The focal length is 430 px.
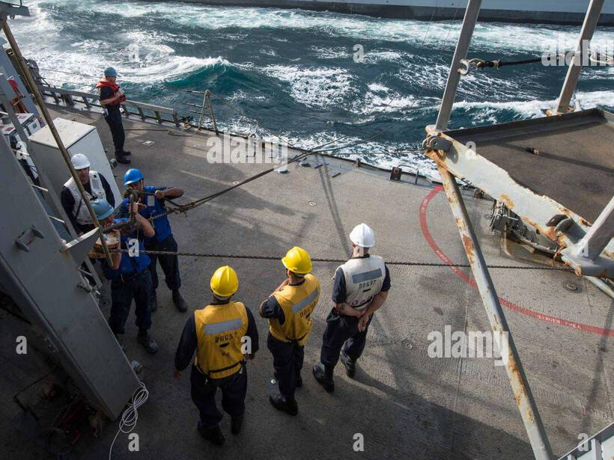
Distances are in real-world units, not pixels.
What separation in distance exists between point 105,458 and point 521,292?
6079 mm

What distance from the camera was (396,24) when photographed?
32.5m

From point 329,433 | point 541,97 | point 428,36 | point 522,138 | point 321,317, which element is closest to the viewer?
point 522,138

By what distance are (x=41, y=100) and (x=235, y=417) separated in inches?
144

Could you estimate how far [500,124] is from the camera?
12.5ft

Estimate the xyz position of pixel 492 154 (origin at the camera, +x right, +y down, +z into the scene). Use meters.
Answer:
(1.45, -0.62, 3.60)

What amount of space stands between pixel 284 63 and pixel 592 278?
82.4 ft

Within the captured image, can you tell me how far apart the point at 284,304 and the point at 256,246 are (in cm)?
330

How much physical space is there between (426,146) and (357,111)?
16.7m

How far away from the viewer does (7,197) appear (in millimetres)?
2784

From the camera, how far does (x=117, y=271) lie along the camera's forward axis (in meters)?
4.86

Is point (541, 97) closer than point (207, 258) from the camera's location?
No

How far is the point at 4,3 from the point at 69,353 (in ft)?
32.1

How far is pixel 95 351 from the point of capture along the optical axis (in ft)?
13.3

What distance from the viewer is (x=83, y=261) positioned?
3733 millimetres

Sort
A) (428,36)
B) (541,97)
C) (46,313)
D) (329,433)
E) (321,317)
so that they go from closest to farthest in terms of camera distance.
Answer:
(46,313) < (329,433) < (321,317) < (541,97) < (428,36)

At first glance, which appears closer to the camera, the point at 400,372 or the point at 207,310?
the point at 207,310

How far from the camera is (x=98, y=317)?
3954 mm

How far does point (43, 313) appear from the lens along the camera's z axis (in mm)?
3326

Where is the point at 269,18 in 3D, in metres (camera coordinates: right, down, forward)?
(-3.11, -17.44, 33.24)

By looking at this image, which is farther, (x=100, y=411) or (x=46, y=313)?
(x=100, y=411)

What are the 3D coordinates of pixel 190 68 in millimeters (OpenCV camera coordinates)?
(-6853, -9477, 23351)

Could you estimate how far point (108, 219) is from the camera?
5082 mm
